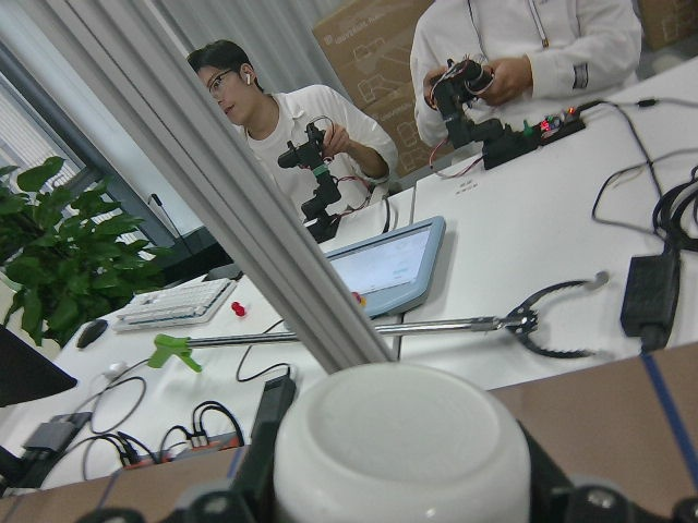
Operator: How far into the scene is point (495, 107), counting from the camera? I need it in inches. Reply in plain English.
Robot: Approximately 47.3 in.
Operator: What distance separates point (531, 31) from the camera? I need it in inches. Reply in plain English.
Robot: The camera is 48.0 in from point (531, 31).
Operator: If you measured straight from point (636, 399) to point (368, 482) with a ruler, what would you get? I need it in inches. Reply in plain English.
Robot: The distance is about 16.7 in.
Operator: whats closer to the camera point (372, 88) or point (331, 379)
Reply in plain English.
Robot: The closer one is point (331, 379).
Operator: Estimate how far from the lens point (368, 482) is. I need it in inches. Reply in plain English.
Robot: The depth is 3.9 in.
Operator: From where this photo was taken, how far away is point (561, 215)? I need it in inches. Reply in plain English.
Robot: It's about 31.5 in away.
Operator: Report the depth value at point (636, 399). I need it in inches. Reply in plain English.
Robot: Approximately 17.2 in.
